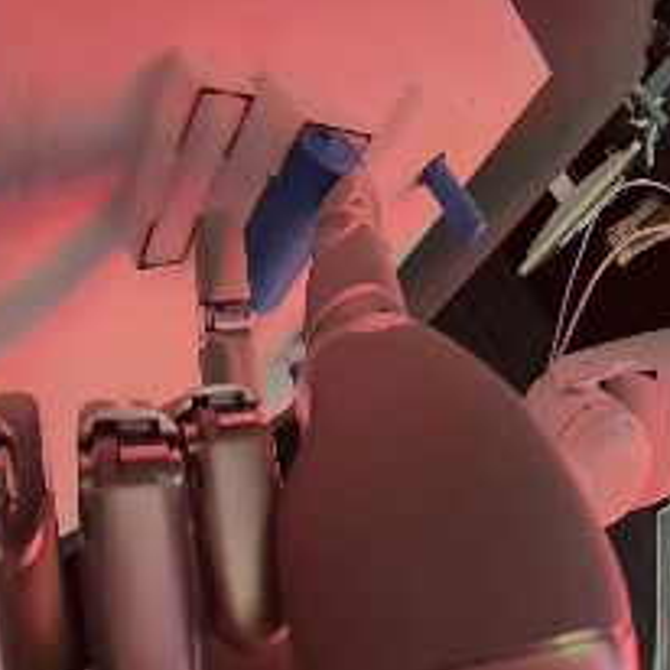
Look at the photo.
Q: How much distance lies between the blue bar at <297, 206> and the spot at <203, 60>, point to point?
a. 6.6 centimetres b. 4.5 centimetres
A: b. 4.5 centimetres
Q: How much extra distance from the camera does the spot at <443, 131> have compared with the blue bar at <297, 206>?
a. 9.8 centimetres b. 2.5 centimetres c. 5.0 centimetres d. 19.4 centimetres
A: a. 9.8 centimetres
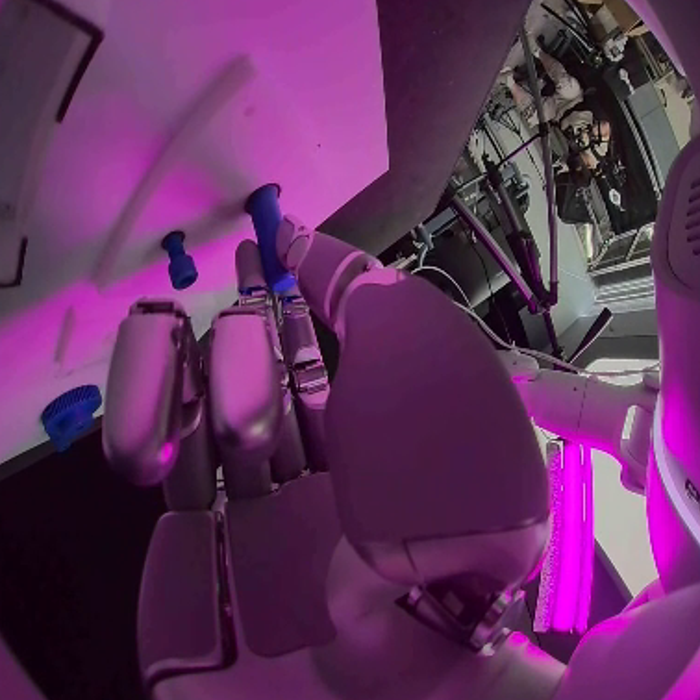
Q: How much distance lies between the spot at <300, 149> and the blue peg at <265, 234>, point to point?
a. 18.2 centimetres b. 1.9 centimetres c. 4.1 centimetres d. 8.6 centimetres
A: c. 4.1 centimetres
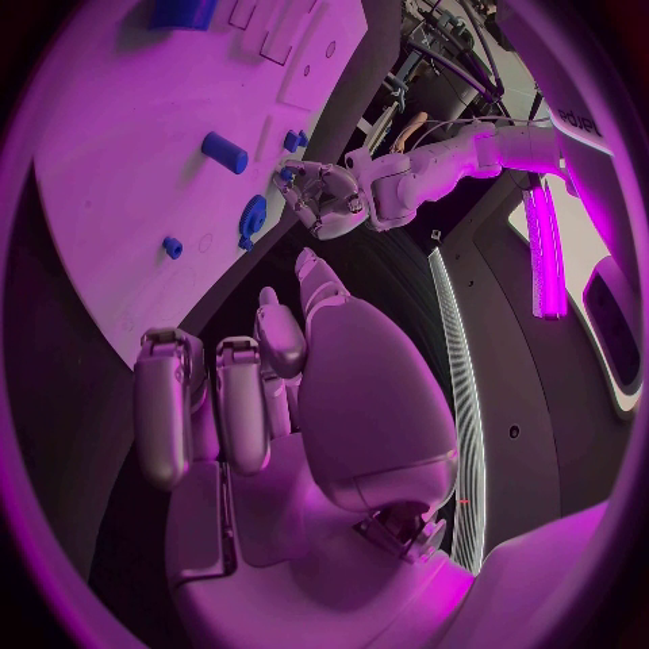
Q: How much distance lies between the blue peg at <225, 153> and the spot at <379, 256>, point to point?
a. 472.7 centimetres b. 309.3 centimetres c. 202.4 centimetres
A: c. 202.4 centimetres
